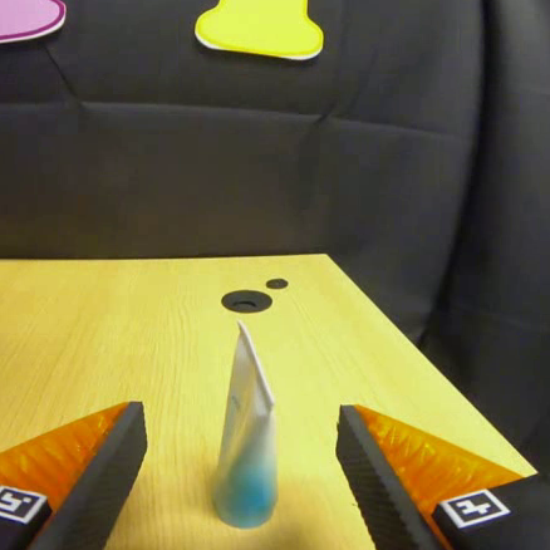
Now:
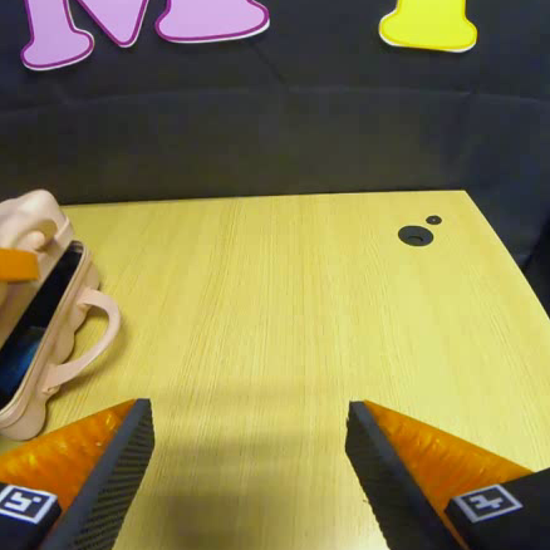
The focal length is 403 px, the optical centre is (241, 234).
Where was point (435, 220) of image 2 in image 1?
[278, 283]
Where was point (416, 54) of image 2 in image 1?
[245, 62]
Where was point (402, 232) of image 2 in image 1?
[229, 297]
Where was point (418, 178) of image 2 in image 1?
[264, 241]
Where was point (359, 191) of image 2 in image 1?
[179, 253]
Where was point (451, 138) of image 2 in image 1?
[298, 178]
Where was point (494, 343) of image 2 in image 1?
hidden
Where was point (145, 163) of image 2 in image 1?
out of view
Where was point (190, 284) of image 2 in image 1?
out of view
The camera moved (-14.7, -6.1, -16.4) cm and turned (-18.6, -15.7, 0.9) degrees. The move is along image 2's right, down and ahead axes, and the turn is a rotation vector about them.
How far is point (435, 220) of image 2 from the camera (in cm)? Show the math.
Match in image 1: (278, 283)
Lens distortion: too large to triangulate
Estimated depth: about 62.0 cm
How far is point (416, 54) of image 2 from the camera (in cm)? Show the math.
Match in image 1: (245, 62)
Lens distortion: too large to triangulate
Estimated depth: about 49.3 cm
